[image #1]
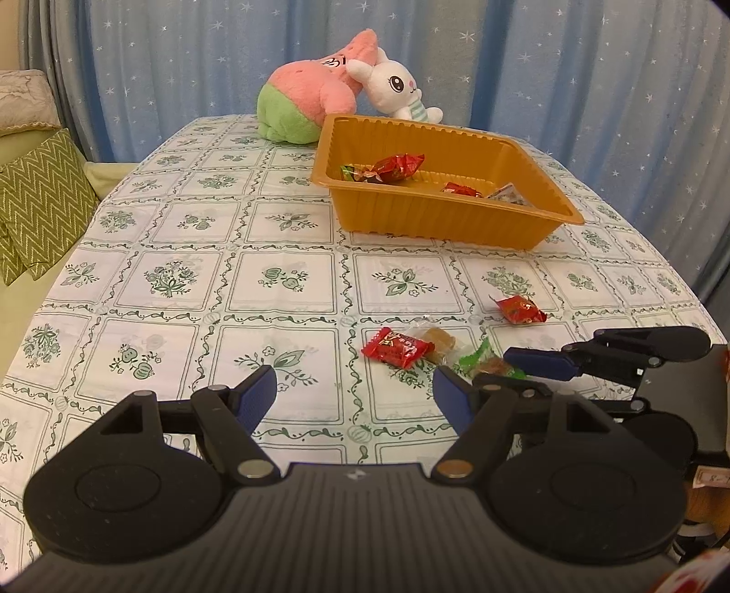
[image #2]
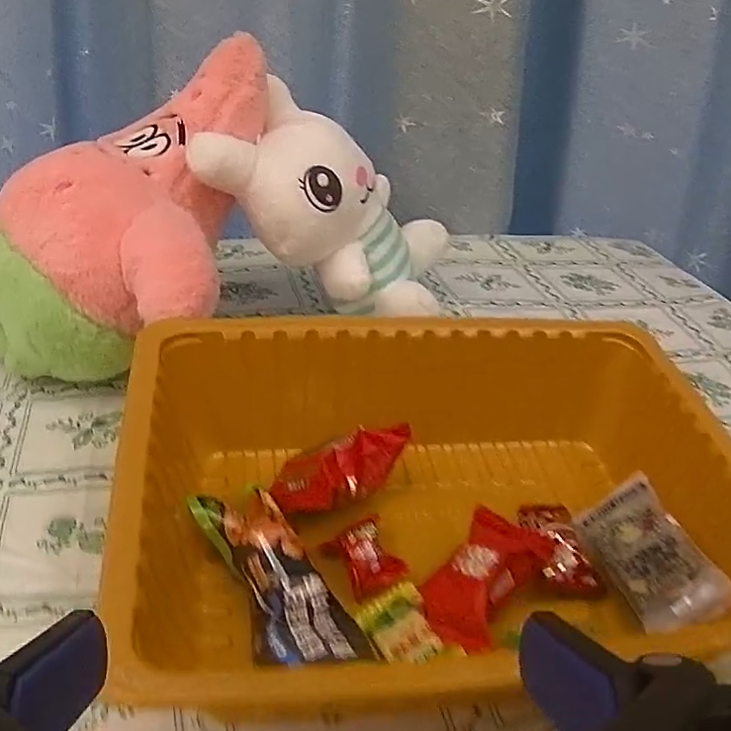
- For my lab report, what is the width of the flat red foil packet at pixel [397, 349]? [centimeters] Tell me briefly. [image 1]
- Around 2 centimeters across.
